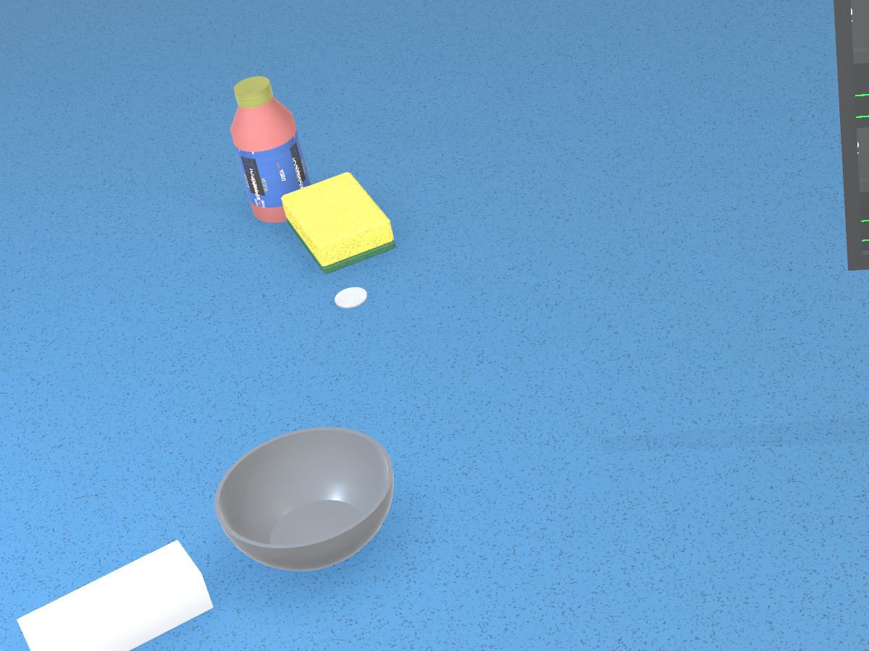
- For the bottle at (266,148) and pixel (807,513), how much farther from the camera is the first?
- 0.36 meters
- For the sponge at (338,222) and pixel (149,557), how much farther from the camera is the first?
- 0.30 meters
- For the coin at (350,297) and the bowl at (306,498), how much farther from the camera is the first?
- 0.20 meters
